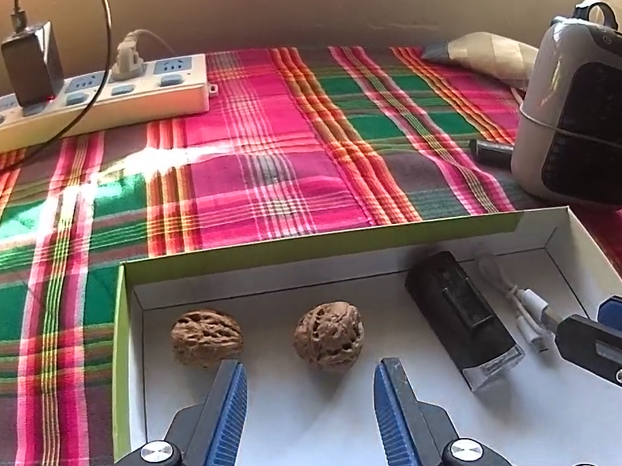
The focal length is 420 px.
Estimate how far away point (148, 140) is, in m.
0.289
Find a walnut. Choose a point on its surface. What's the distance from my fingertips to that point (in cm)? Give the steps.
Where the fingertips would meet: at (307, 373), depth ~ 13.1 cm
Walnut: at (329, 337), depth ~ 16.1 cm
Forward = object depth - fingertip depth = 16.1 - 13.1 = 3.0 cm
Right of the fingertips ~ 0.8 cm
Down from the fingertips ~ -0.6 cm
Straight-line distance = sqrt(forward**2 + right**2 + down**2) = sqrt(3.0**2 + 0.8**2 + (-0.6)**2) = 3.2 cm
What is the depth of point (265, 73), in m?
0.377
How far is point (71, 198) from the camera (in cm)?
24.6
